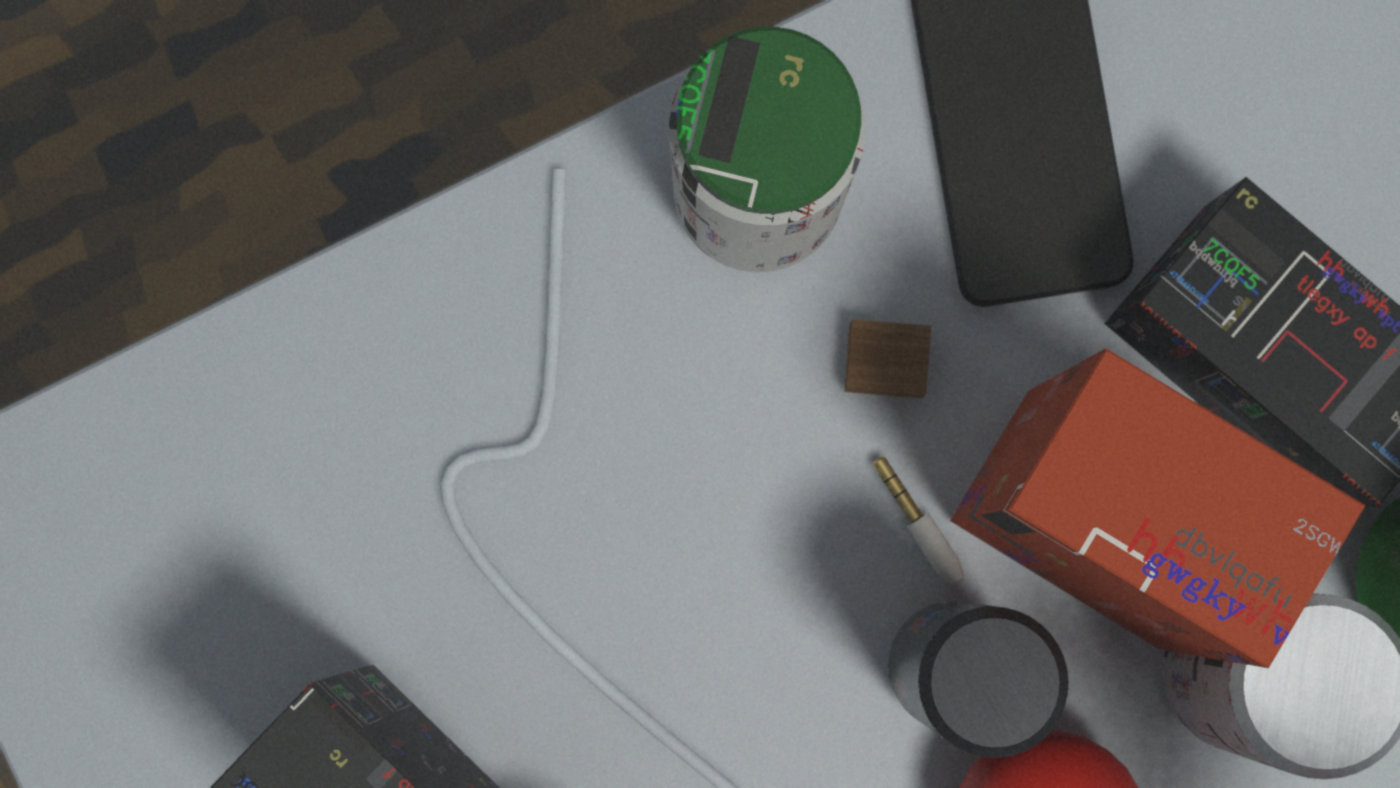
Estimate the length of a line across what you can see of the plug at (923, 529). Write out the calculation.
True size ≈ 5.9 cm
Edge pixels: (877, 459), (957, 580)
Apparent size = √((957 − 877)² + (580 − 459)²) = 145 px
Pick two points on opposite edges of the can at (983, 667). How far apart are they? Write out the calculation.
True size ≈ 5.2 cm
Edge pixels: (937, 733), (1022, 613)
Apparent size = √((1022 − 937)² + (733 − 613)²) = 147 px
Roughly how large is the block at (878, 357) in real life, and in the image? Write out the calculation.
True size ≈ 3.4 cm
Edge pixels: (847, 355), (928, 362)
Apparent size = √((928 − 847)² + (362 − 355)²) = 81 px
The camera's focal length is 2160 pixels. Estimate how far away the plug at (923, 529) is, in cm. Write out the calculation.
Depth = focal length × true size / apparent size = 2160 × 5.9 / 145 = 87.9 cm
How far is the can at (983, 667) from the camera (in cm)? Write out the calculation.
Depth = focal length × true size / apparent size = 2160 × 5.2 / 147 = 76.4 cm
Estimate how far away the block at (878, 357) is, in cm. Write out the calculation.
Depth = focal length × true size / apparent size = 2160 × 3.4 / 81 = 90.7 cm
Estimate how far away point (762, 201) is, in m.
0.755
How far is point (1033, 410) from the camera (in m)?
0.831
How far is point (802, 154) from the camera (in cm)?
75.7
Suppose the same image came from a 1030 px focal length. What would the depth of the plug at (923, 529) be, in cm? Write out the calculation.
Depth = focal length × true size / apparent size = 1030 × 5.9 / 145 = 41.9 cm
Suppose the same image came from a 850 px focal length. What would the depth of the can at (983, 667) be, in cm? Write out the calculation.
Depth = focal length × true size / apparent size = 850 × 5.2 / 147 = 30.1 cm
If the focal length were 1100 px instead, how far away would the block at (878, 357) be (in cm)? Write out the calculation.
Depth = focal length × true size / apparent size = 1100 × 3.4 / 81 = 46.2 cm
